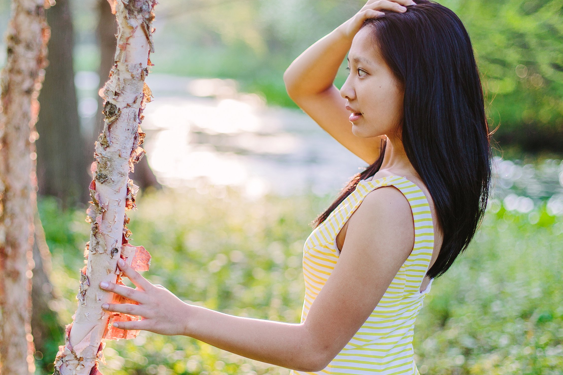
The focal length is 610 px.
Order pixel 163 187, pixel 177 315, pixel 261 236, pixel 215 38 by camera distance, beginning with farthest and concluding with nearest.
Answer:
pixel 215 38, pixel 163 187, pixel 261 236, pixel 177 315

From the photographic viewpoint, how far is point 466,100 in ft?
5.15

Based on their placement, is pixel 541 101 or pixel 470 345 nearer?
pixel 470 345

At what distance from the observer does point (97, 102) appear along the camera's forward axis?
7.70 m

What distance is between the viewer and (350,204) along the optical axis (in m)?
1.50

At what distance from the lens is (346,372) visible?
1536mm

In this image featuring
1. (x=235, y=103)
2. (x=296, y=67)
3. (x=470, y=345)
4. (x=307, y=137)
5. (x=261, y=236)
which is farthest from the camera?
(x=235, y=103)

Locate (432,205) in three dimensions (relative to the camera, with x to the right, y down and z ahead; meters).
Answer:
(0.37, 0.04, 1.51)

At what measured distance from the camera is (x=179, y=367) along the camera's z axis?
412cm

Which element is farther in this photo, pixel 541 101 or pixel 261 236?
pixel 541 101

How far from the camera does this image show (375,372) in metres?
1.54

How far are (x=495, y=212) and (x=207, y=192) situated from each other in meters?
4.49

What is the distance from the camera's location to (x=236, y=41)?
97.4ft

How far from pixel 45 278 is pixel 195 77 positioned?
39979 mm

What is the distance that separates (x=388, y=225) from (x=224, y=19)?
541 inches

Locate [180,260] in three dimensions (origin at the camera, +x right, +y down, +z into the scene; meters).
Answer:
(-1.12, 0.81, 6.63)

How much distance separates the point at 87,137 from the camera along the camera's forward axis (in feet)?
30.7

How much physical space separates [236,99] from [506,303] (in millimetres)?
25303

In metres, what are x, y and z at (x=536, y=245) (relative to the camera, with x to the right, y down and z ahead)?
(2.69, 0.62, 6.66)

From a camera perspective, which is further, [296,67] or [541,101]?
[541,101]

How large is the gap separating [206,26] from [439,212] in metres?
22.7

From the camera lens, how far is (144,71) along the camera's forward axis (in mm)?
1457

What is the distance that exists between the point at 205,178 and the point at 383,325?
10.8 meters
